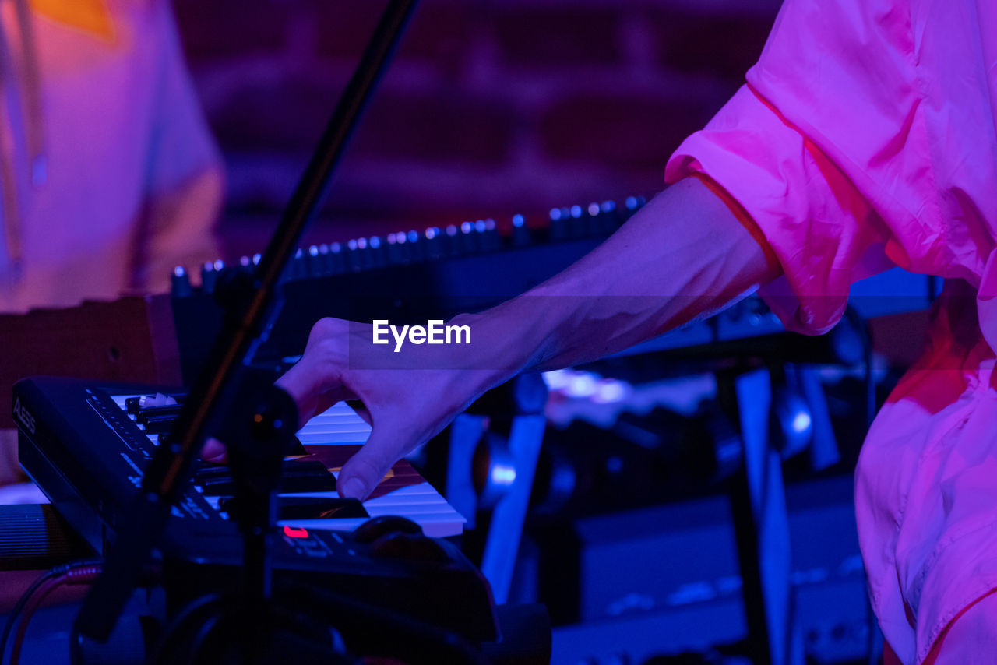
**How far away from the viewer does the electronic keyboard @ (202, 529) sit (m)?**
Approximately 0.890 m.

